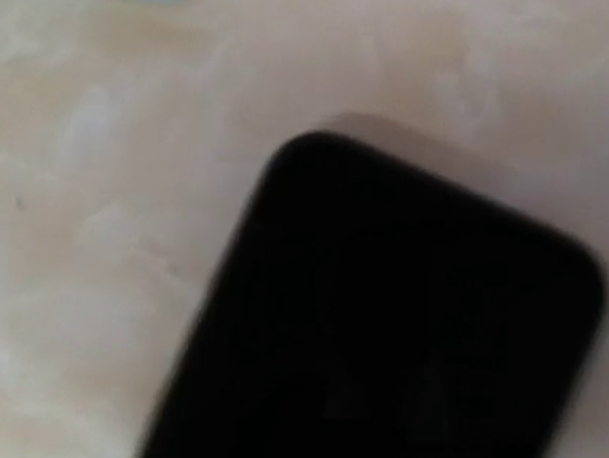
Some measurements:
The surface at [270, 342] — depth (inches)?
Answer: 6.1 inches
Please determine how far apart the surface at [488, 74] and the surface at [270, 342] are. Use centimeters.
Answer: 7.0 centimeters
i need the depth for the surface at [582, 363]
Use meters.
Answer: 0.150 meters
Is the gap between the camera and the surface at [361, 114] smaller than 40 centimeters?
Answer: Yes
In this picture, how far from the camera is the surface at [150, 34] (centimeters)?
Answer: 16.9 centimeters
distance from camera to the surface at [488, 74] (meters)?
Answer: 0.164 meters
